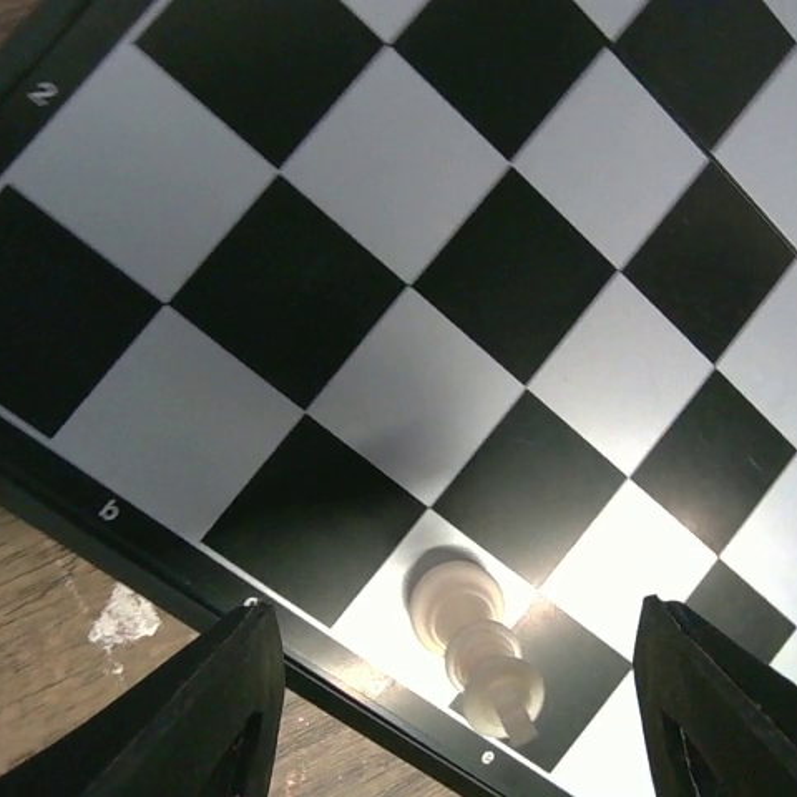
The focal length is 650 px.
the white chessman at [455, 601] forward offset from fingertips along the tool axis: 26 mm.
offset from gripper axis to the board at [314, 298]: Left 27 mm / up 38 mm.
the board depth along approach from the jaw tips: 48 mm.
